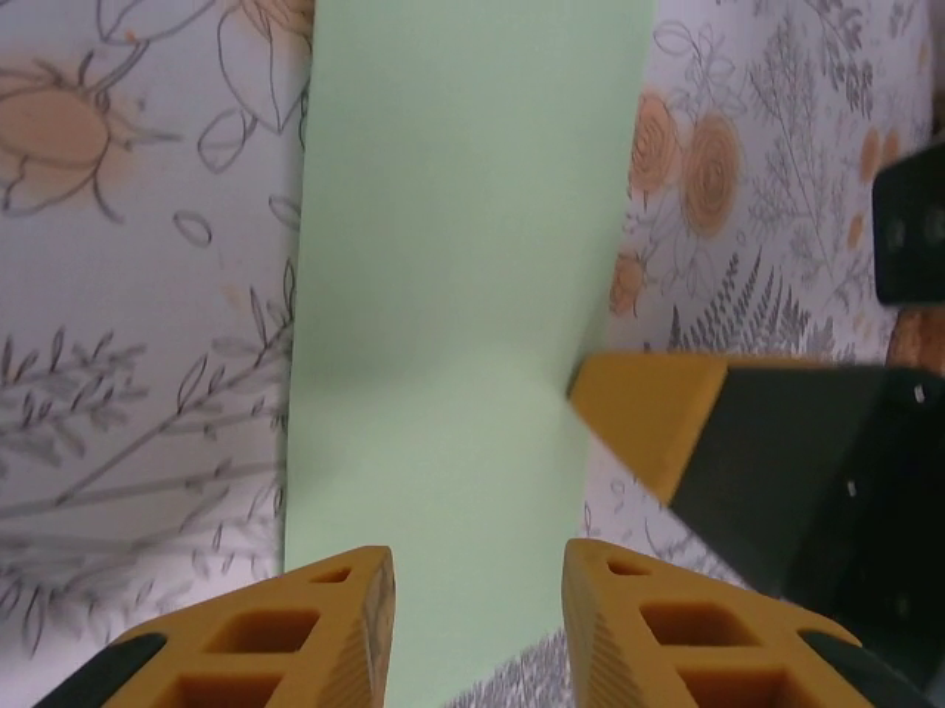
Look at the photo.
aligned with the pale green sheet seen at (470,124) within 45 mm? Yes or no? No.
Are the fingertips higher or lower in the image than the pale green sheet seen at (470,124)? Lower.
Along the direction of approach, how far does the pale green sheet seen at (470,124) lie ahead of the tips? Approx. 6.0 cm.
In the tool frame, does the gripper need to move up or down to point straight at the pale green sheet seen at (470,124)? Up.
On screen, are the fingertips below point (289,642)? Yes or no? No.
